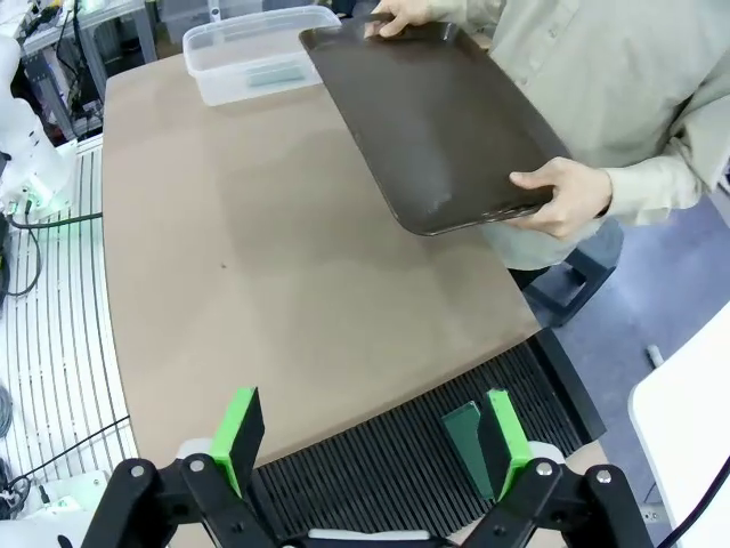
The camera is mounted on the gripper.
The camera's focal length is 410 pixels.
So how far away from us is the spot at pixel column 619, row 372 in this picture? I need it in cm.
Approximately 152.9 centimetres.
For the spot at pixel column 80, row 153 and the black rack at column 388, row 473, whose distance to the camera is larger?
The spot at pixel column 80, row 153.
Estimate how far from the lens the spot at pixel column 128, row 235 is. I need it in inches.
Approximately 22.9 inches.
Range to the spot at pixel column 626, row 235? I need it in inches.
Approximately 74.9 inches.
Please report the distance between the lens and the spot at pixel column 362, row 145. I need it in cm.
Approximately 46.0 centimetres.
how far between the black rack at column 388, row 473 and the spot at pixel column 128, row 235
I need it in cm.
Approximately 52.7 centimetres.
